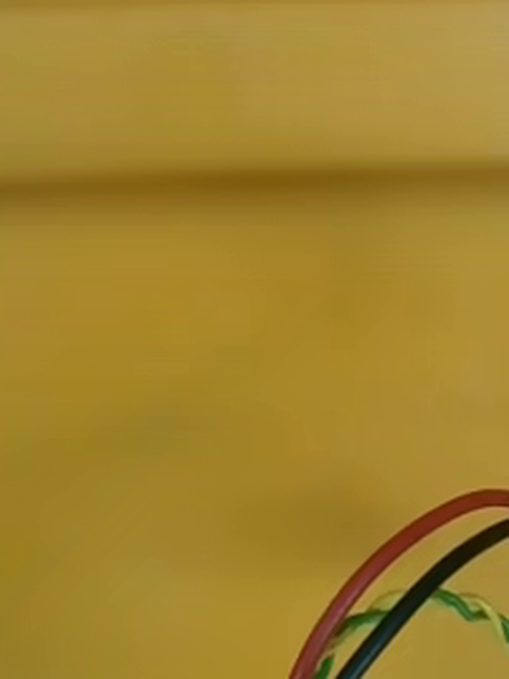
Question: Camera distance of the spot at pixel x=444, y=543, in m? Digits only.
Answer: 0.177

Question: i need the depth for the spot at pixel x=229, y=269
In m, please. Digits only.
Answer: 0.161

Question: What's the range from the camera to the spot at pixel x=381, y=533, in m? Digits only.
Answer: 0.176

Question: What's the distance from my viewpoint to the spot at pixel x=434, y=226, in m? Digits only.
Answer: 0.160

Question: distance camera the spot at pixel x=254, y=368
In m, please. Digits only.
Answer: 0.166

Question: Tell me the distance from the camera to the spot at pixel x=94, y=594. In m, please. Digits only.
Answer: 0.179

